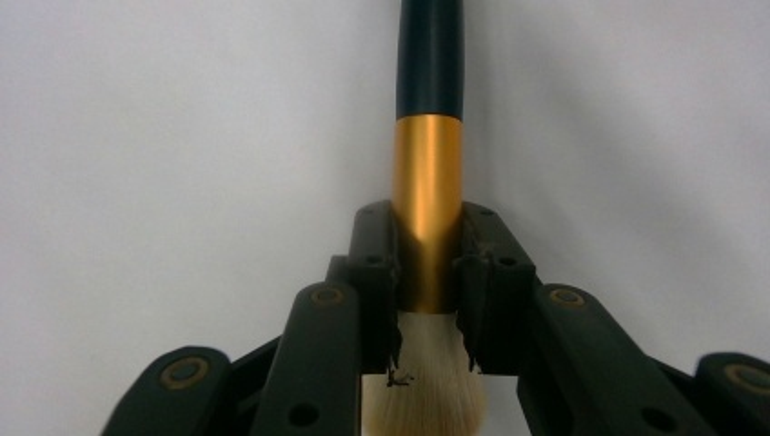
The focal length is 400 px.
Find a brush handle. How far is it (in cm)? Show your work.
Location: (429, 88)
Endpoints: (398, 59), (462, 59)
Size in the image = 462 - 398 = 64 px
Actual size ≈ 1.4 cm
Depth = focal length × actual size / size in the image = 400 × 1.4 / 64 = 8.8 cm
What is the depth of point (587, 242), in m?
0.126
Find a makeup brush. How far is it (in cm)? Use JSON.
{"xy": [424, 400], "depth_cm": 8.1}
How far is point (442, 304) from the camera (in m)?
0.087
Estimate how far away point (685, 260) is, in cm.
12.6
